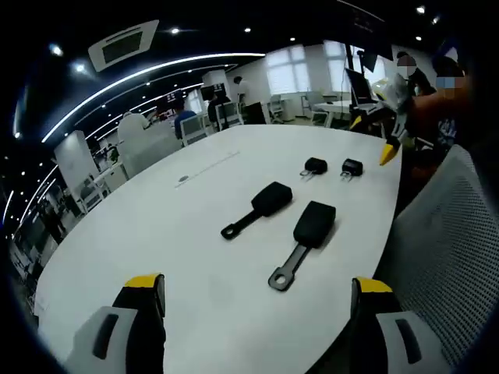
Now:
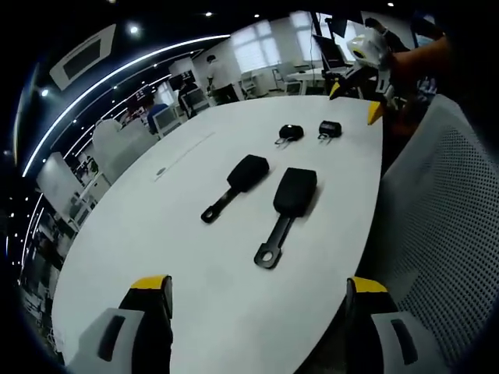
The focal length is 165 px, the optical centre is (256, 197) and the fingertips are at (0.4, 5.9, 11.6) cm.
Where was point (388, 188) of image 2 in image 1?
[398, 230]
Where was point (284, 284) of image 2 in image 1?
[293, 306]
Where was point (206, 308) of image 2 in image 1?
[210, 317]
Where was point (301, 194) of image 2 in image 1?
[320, 227]
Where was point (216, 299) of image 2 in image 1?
[223, 311]
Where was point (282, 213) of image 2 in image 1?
[300, 243]
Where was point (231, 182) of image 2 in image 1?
[254, 205]
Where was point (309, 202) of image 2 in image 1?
[326, 236]
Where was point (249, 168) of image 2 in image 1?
[273, 195]
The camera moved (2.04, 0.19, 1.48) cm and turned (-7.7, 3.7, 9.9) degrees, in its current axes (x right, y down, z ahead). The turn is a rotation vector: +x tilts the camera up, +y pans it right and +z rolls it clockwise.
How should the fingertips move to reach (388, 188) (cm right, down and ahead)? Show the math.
Match in image 1: (398, 230)
Lens distortion: too large to triangulate
Estimated depth ≈ 20.1 cm
Right of the camera ≈ 21.0 cm
Down from the camera ≈ -1.4 cm
Offset = (right, down, depth) - fingertips = (21.0, -1.4, 20.1) - (0.4, 5.9, 11.6) = (20.6, -7.3, 8.5) cm
Is that point where the fingertips would close? no
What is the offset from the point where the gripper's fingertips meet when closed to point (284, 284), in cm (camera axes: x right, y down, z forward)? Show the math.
Match in image 1: (293, 306)
Lens distortion: too large to triangulate
Estimated depth ≈ 16.4 cm
Right of the camera ≈ 3.1 cm
Down from the camera ≈ 9.6 cm
Offset = (right, down, depth) - fingertips = (3.1, 9.6, 16.4) - (0.4, 5.9, 11.6) = (2.7, 3.7, 4.8) cm
Is that point where the fingertips would close? no
